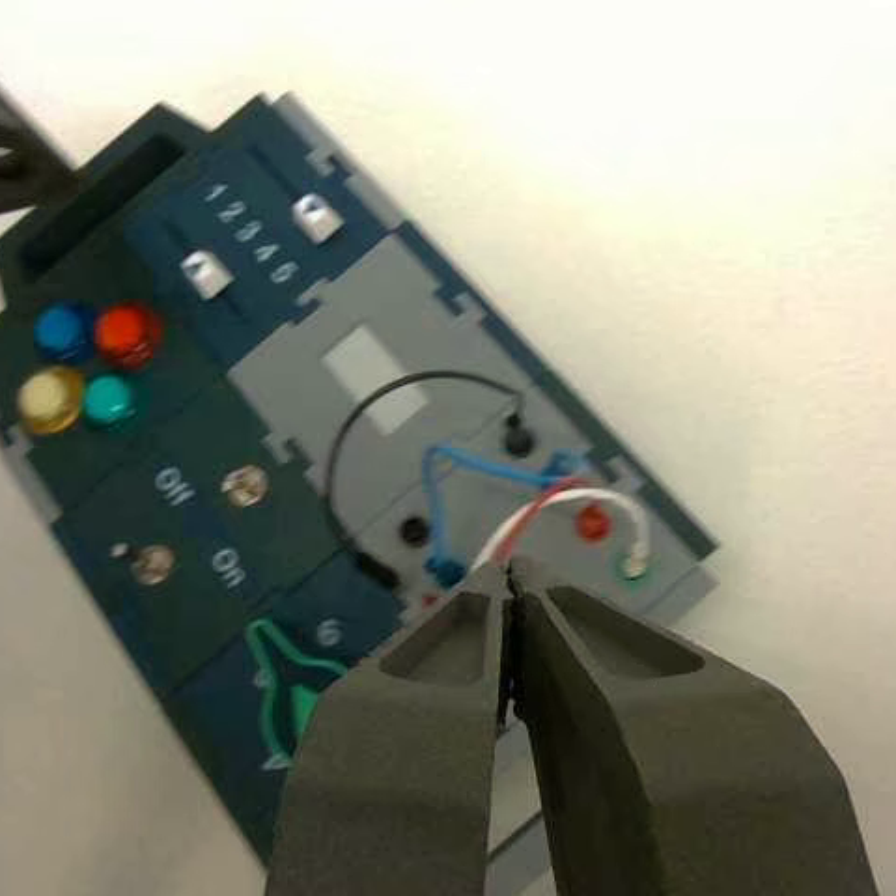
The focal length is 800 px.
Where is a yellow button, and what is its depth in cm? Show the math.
Position in the image: (51, 391)
Edge pixels: (50, 368), (50, 434)
Apparent size = 434 - 368 = 66 px
Real size ≈ 3.1 cm
Distance from the camera = focal length · real size / apparent size = 800 · 3.1 / 66 = 37.6 cm
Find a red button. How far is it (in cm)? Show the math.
Position in the image: (127, 325)
Edge pixels: (96, 336), (159, 336)
Apparent size = 159 - 96 = 63 px
Real size ≈ 2.8 cm
Distance from the camera = focal length · real size / apparent size = 800 · 2.8 / 63 = 35.6 cm
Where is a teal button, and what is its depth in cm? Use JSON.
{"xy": [107, 400], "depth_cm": 36.1}
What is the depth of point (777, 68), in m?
0.44
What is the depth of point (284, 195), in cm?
38.0
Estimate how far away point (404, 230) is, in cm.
36.4
